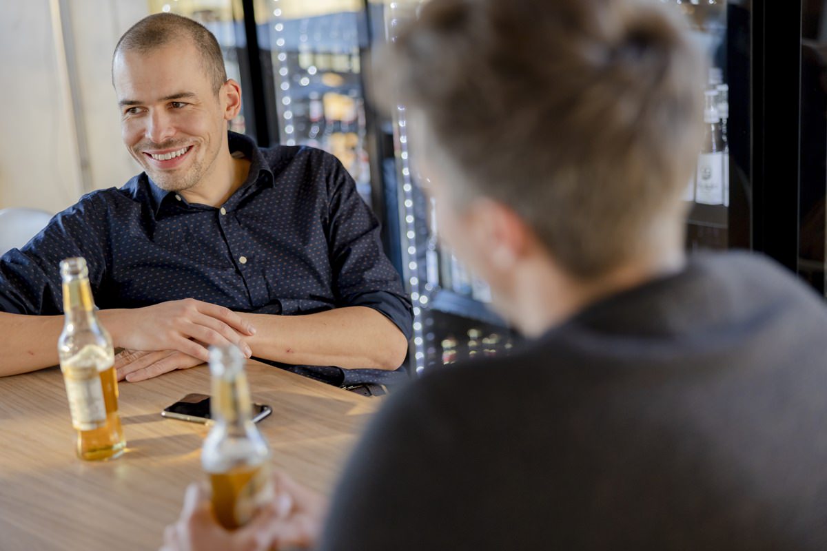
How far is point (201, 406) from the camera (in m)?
1.382
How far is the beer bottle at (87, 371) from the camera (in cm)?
121.4
